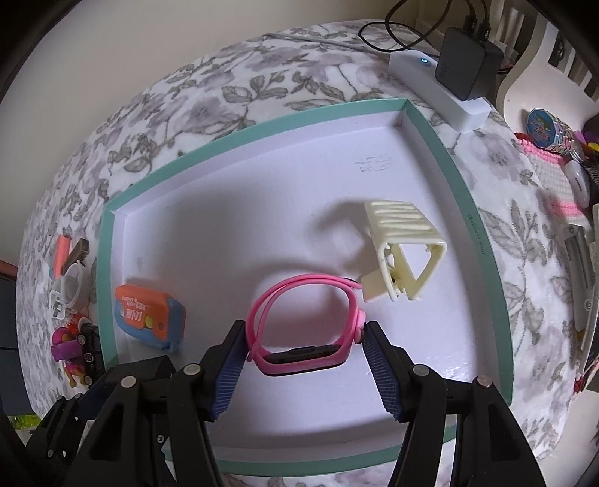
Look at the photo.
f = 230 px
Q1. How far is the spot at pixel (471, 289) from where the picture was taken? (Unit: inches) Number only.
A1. 4.8

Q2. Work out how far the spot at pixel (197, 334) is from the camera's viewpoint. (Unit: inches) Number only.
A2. 5.8

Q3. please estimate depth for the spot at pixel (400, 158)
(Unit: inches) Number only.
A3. 6.0

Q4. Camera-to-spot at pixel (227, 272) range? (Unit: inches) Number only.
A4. 6.0

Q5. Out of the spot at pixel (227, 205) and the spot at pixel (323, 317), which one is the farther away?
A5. spot at pixel (227, 205)

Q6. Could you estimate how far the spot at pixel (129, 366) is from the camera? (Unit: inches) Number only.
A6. 4.9

